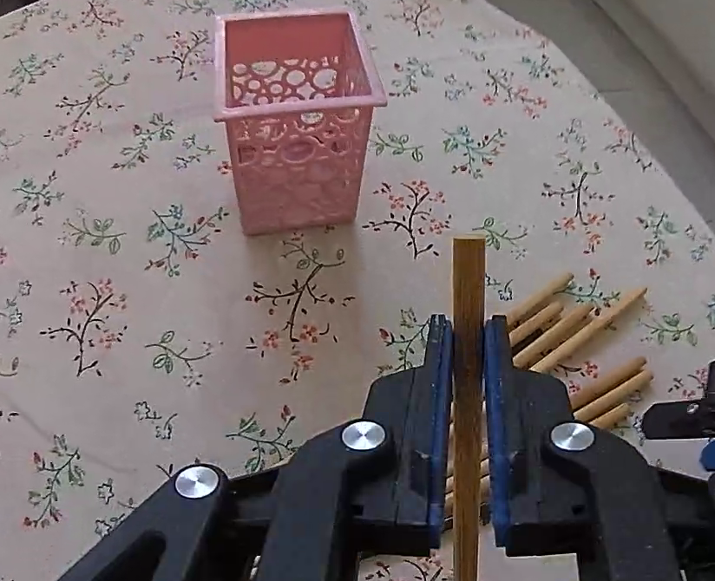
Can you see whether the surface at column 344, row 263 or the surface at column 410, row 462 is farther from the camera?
The surface at column 344, row 263.
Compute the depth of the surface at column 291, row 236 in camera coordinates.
Roughly 30.7 cm.
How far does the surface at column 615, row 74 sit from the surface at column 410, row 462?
Roughly 96.2 cm.
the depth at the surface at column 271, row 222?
Roughly 29.7 cm.
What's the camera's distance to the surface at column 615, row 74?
Roughly 82.6 cm.
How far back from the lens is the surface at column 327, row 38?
Roughly 26.3 cm.
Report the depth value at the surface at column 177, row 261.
Roughly 29.1 cm.
